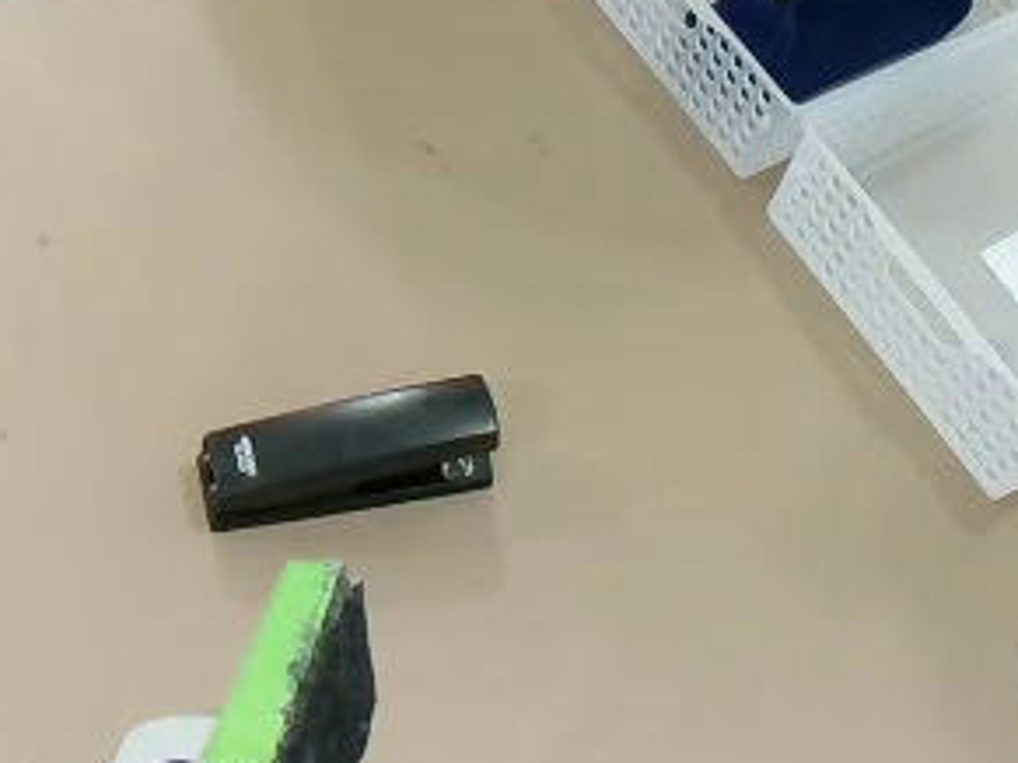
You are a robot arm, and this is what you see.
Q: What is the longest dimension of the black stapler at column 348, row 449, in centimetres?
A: The object referred to as the black stapler at column 348, row 449 is roughly 11.6 centimetres long.
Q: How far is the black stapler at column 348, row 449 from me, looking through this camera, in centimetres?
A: Seen from the camera, the black stapler at column 348, row 449 lies at a depth of 46.4 centimetres.
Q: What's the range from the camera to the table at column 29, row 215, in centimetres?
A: In this image, the depth of the table at column 29, row 215 is roughly 51.2 centimetres.
